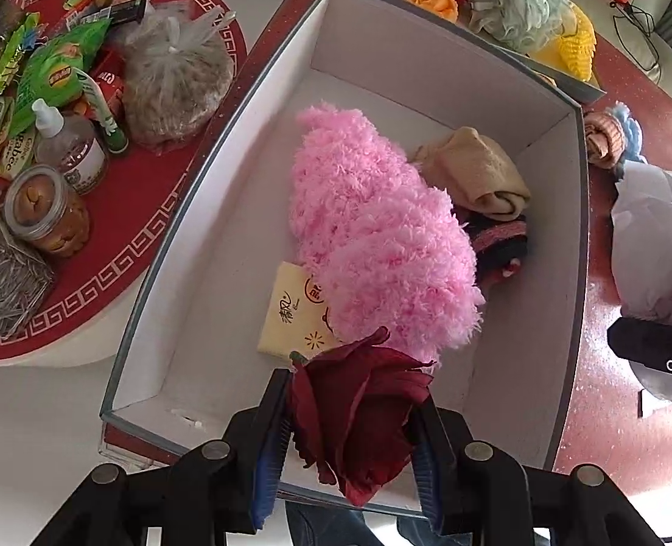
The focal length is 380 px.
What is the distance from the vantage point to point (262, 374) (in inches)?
8.80

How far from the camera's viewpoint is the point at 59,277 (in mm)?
378

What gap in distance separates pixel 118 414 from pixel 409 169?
0.195 metres

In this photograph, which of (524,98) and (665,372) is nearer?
(665,372)

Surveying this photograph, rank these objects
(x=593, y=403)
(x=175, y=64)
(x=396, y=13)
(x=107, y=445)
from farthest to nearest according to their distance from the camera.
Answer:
(x=175, y=64)
(x=593, y=403)
(x=396, y=13)
(x=107, y=445)

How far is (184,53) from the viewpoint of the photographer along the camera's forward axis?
37.0cm

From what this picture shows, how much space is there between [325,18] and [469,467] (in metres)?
0.288

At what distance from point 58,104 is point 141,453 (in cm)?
40.7

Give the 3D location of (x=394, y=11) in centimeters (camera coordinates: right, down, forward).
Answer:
(3.9, -18.3, 21.3)

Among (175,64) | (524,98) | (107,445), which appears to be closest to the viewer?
(107,445)

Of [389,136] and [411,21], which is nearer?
[411,21]

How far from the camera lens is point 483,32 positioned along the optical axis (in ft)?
1.138

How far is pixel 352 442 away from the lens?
0.091 meters

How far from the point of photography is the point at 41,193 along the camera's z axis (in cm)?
30.5

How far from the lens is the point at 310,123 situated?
0.233 metres

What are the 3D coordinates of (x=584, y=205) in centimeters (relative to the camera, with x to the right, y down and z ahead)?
(15.6, -4.4, 19.6)

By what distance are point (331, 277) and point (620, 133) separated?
381 mm

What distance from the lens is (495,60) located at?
8.70 inches

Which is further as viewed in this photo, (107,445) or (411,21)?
(411,21)

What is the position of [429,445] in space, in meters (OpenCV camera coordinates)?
(0.022, 0.040, 0.079)

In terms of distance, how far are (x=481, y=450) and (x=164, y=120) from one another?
463 millimetres

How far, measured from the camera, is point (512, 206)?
0.734 feet

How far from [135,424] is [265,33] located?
32.9 centimetres
